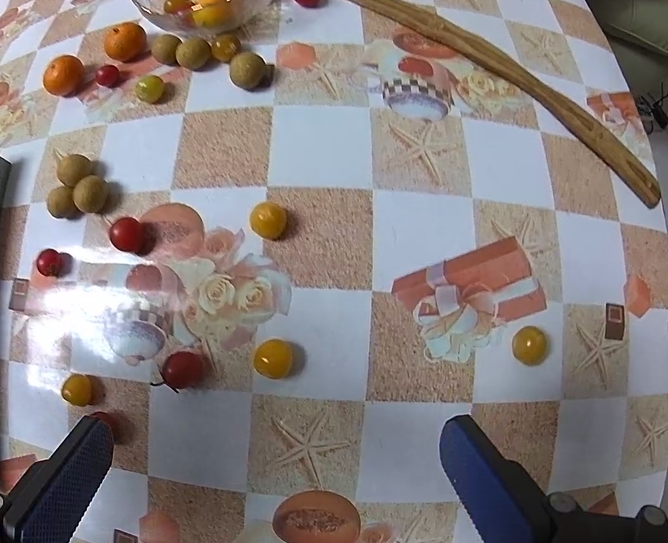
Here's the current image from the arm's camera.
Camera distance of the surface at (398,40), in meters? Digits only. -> 0.272
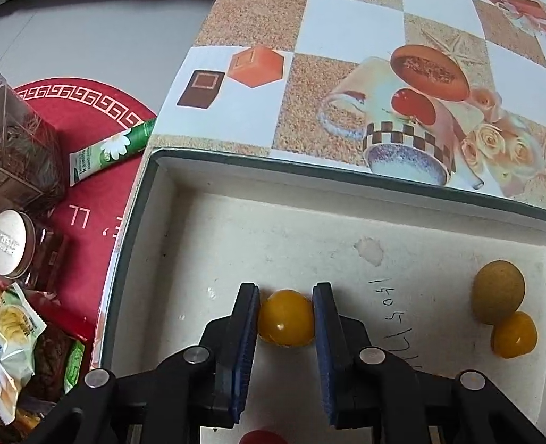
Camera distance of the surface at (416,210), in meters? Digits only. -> 0.125
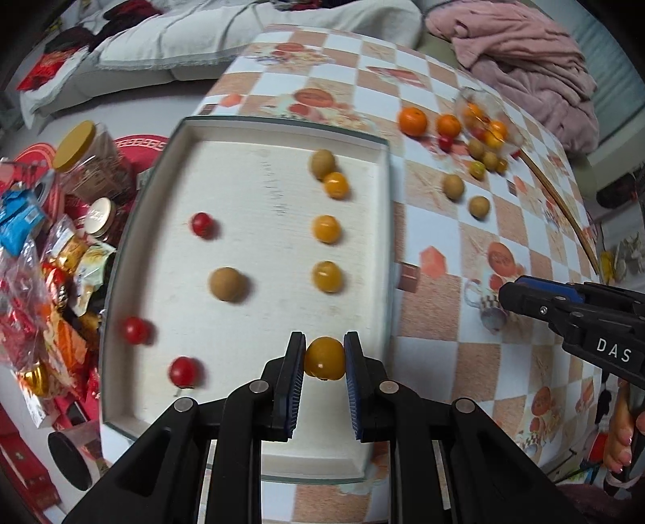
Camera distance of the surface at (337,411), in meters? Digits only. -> 0.176
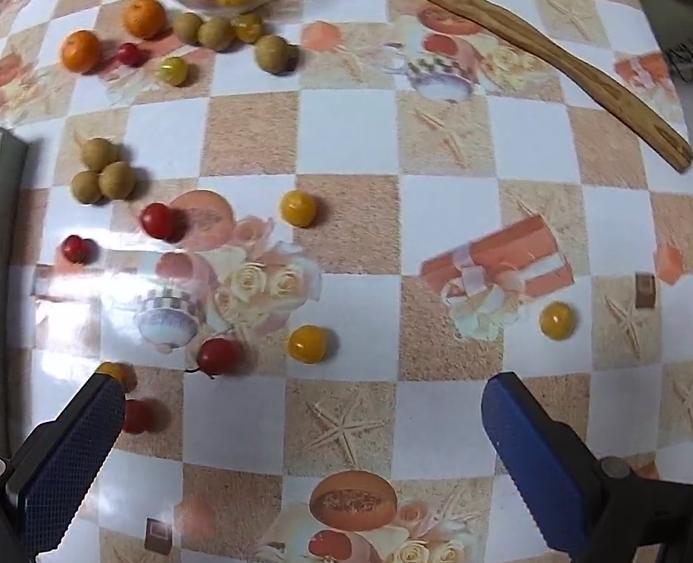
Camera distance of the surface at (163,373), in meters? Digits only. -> 0.254
